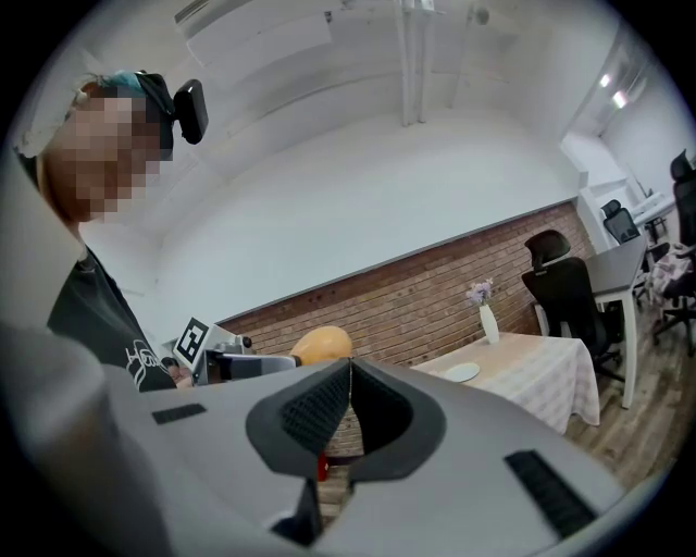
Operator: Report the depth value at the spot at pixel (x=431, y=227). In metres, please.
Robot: 1.065
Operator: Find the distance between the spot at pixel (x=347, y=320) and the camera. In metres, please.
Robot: 1.168
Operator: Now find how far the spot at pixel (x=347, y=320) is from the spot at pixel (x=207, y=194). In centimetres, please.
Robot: 242.9
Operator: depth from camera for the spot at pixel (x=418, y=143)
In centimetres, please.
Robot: 127.6
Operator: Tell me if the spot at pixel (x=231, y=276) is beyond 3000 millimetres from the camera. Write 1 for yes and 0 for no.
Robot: 0
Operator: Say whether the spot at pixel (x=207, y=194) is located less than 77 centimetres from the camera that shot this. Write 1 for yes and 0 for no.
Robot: 0
